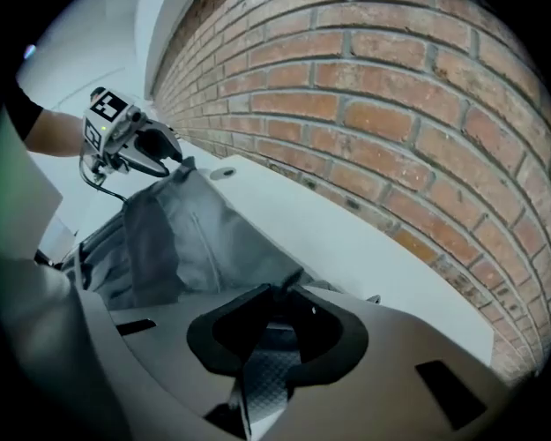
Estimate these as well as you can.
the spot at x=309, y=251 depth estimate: 16cm
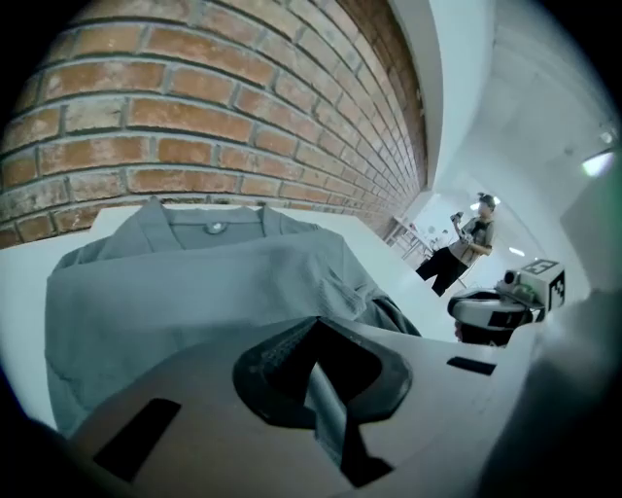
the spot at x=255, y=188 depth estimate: 35cm
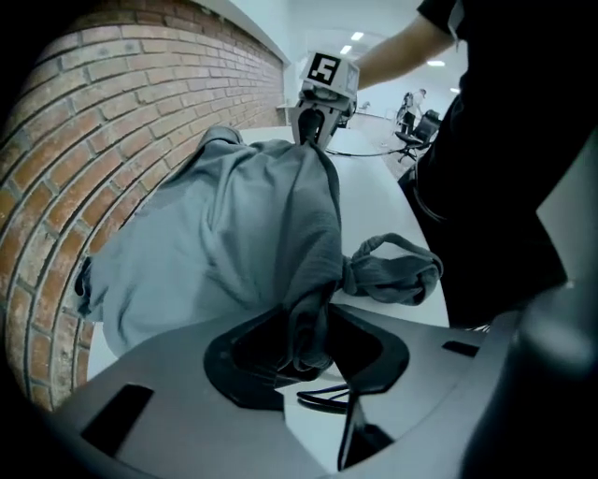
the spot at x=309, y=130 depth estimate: 25cm
